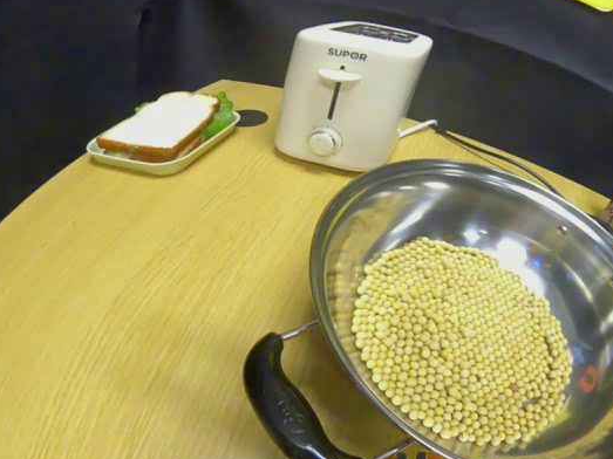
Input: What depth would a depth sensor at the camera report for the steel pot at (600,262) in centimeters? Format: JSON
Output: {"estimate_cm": 22.4}
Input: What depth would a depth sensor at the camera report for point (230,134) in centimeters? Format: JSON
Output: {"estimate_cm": 43.5}
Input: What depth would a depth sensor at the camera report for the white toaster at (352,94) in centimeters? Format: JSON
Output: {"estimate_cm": 32.3}
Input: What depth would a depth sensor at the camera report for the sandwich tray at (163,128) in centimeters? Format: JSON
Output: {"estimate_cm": 36.5}
